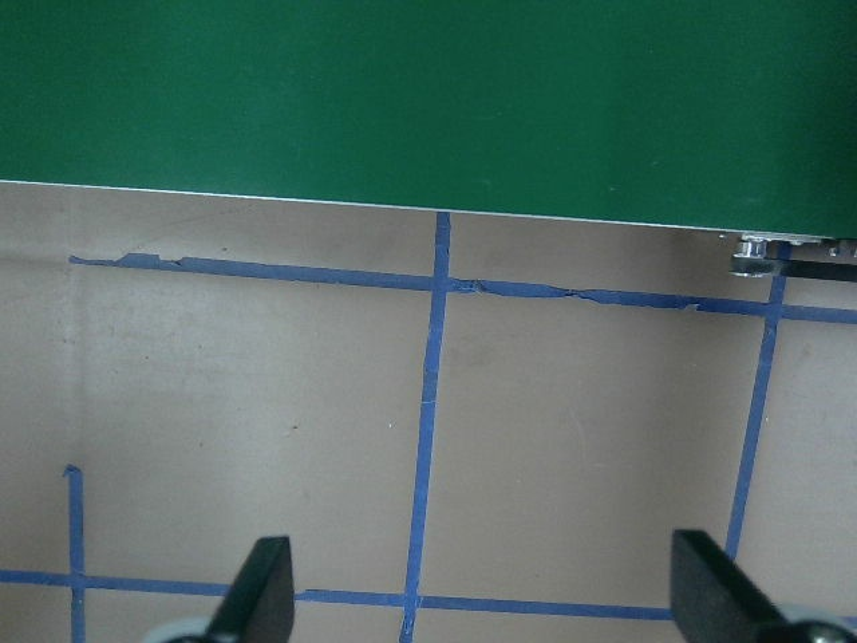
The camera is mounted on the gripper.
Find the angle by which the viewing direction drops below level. roughly 80 degrees
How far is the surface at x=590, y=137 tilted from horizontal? roughly 3 degrees
